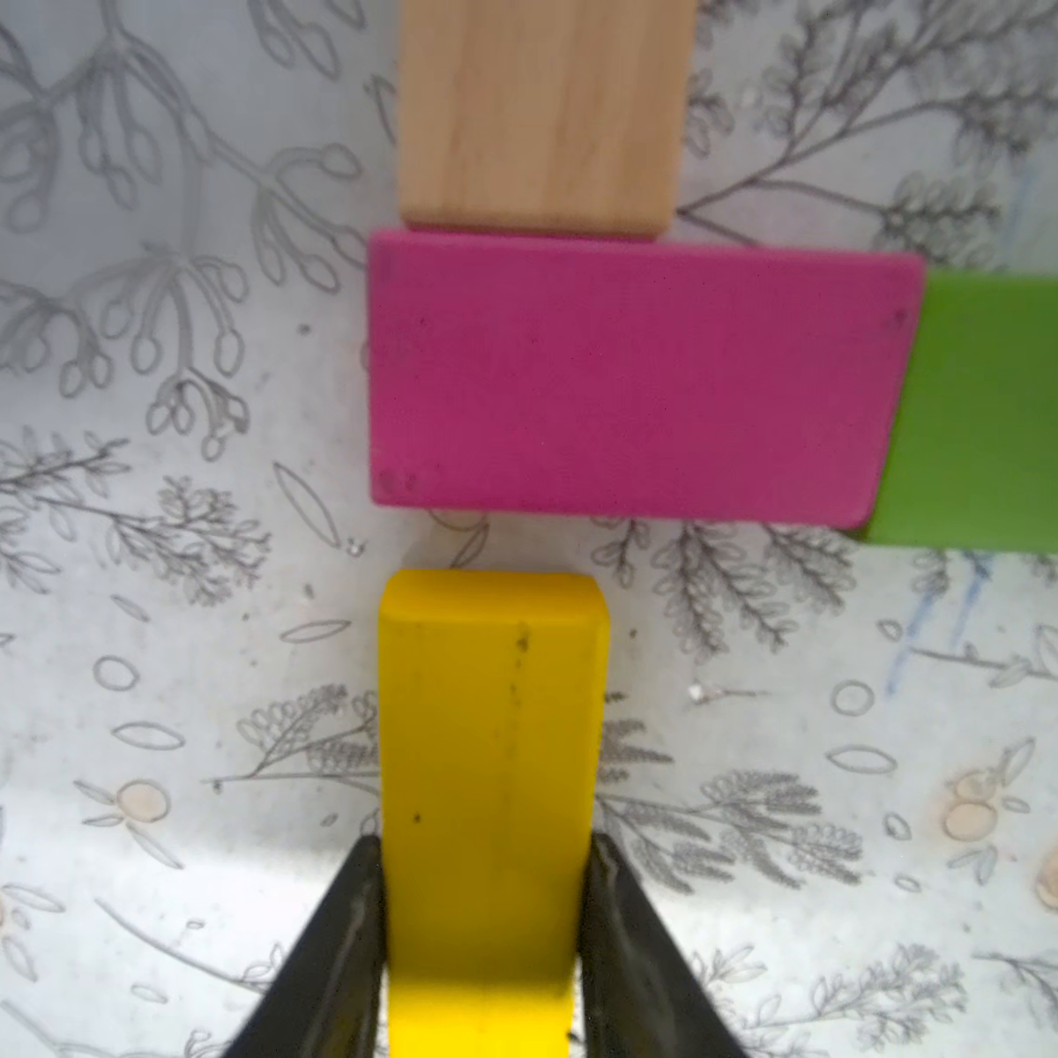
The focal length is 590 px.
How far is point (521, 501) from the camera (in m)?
0.070
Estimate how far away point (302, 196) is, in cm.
7.6
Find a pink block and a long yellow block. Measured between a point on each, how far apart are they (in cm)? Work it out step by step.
Pink block: pixel (651, 380), depth: about 6.6 cm
Long yellow block: pixel (493, 644), depth: about 7.5 cm
Gap across the image: about 3.4 cm
Depth gap = 7.5 - 6.6 = 0.9 cm
Distance = sqrt(gap across the image^2 + depth gap^2) = sqrt(3.4^2 + 0.9^2) = 3.5 cm
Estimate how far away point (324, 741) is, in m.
0.098
